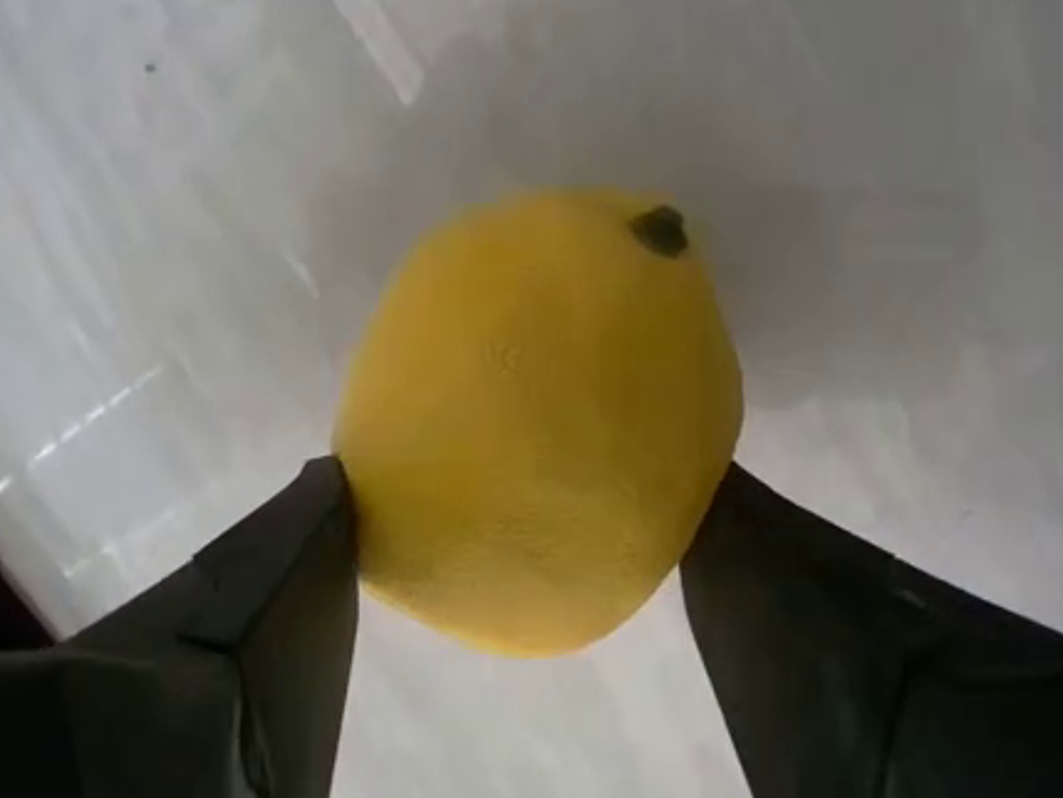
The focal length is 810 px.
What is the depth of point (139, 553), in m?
0.16
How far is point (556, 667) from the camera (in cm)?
15.1
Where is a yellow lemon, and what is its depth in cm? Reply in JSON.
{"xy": [543, 425], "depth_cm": 8.6}
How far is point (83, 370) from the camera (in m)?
0.15
